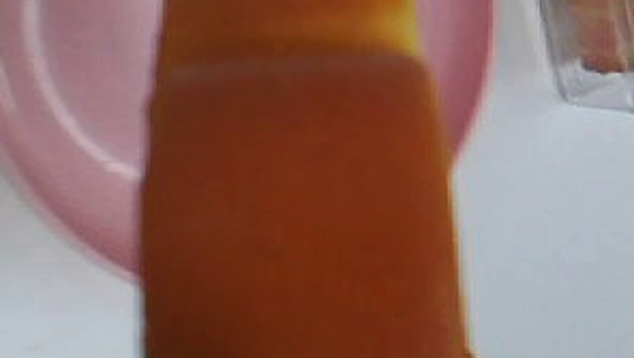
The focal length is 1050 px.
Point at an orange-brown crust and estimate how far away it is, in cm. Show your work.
Location: (296, 286)
Endpoints: (143, 216), (451, 209)
Size in the image = sqrt((451 - 143)^2 + (216 - 209)^2) = 308 px
True size ≈ 1.9 cm
Distance = focal length * true size / size in the image = 1050 * 1.9 / 308 = 6.5 cm
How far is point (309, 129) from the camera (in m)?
0.066
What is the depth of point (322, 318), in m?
0.063
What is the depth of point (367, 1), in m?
0.078
